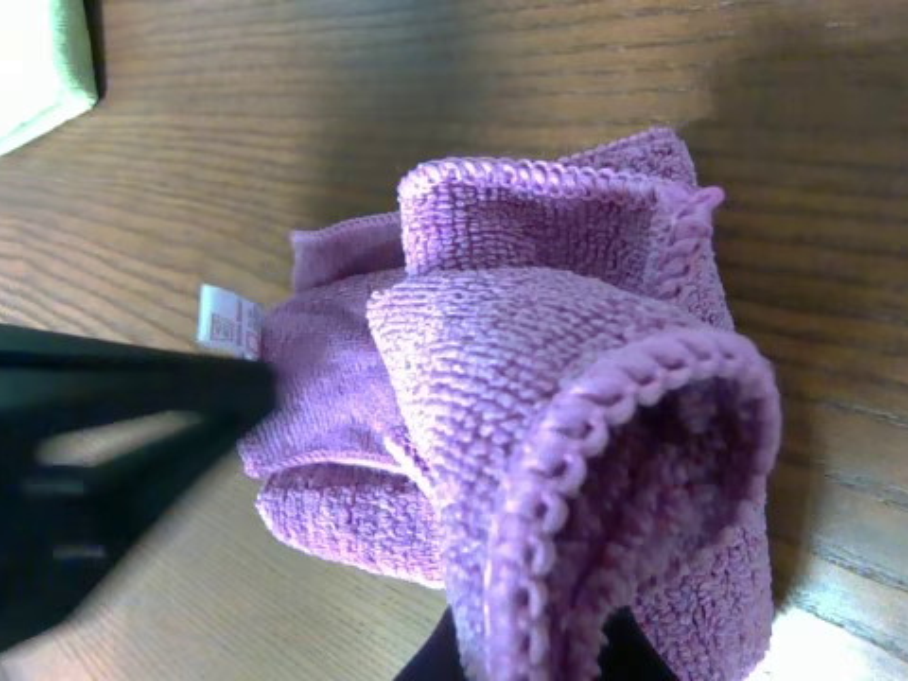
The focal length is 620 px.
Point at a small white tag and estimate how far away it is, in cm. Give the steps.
Position in the image: (231, 314)
Endpoints: (200, 314), (261, 331)
Apparent size = √((261 - 200)² + (331 - 314)²) = 63 px
Actual size ≈ 2.1 cm
Distance = focal length × actual size / apparent size = 620 × 2.1 / 63 = 20.7 cm
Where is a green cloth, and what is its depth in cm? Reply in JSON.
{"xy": [10, 44], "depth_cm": 32.1}
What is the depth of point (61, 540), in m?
0.144
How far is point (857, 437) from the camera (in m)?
0.135
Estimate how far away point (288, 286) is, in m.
0.240
